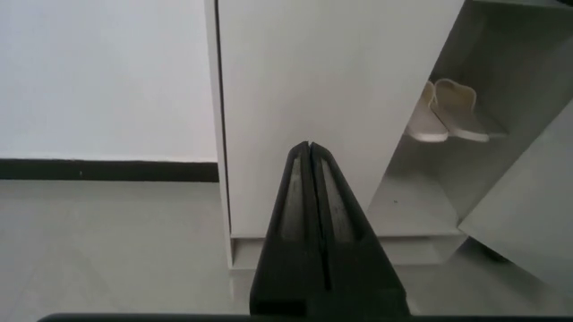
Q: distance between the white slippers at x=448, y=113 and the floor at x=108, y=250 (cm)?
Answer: About 78.1 cm
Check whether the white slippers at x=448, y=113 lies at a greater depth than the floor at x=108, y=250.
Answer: No
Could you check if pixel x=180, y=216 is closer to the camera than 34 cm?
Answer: No
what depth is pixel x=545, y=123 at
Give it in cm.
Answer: About 45.7 cm
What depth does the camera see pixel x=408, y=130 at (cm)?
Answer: About 48.7 cm
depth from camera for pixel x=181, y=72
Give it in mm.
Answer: About 619 mm
